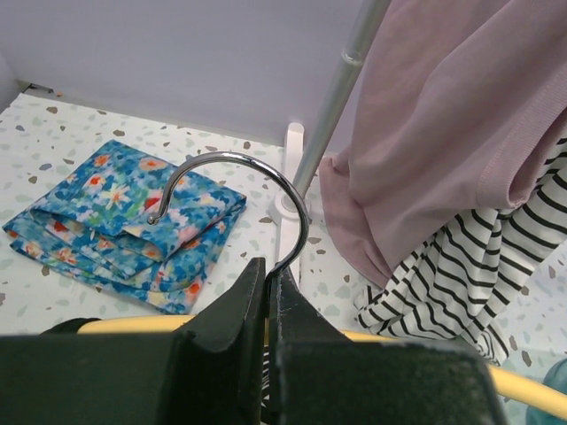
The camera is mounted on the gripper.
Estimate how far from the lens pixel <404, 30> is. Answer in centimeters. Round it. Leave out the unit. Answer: 34
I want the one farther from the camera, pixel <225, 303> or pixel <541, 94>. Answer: pixel <541, 94>
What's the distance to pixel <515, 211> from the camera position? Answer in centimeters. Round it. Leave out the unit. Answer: 33
